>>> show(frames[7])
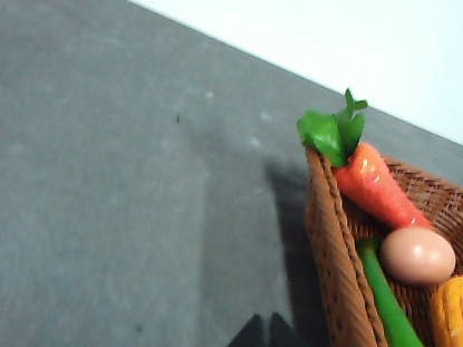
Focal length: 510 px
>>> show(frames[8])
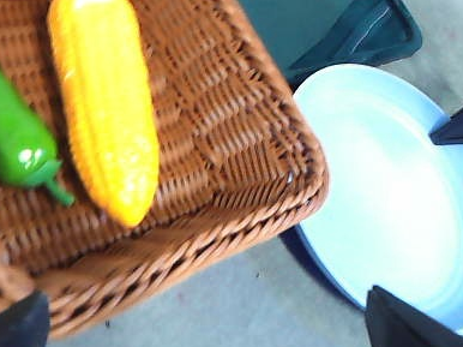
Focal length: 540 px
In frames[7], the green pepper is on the right.
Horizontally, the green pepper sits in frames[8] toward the left.
